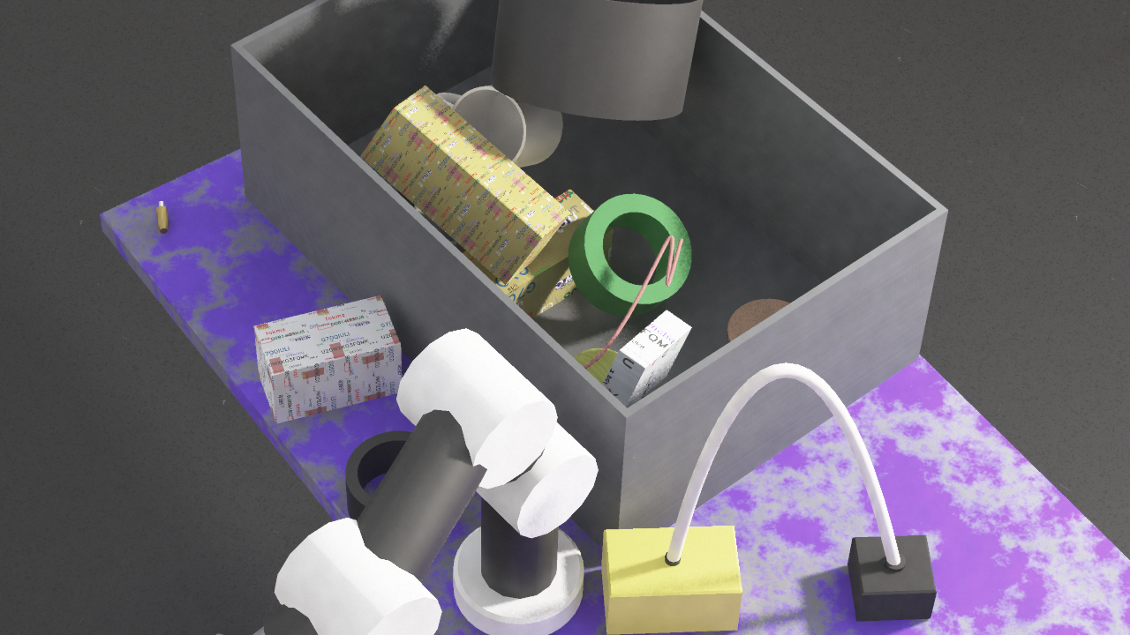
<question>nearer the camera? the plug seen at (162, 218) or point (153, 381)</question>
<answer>The plug seen at (162, 218)</answer>
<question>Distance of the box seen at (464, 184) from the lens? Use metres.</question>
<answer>About 2.55 metres</answer>
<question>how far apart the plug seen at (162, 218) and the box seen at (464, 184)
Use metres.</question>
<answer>About 0.37 metres</answer>
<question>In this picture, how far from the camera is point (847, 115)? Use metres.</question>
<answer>About 3.82 metres</answer>
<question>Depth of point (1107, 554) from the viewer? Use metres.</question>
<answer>About 2.50 metres</answer>
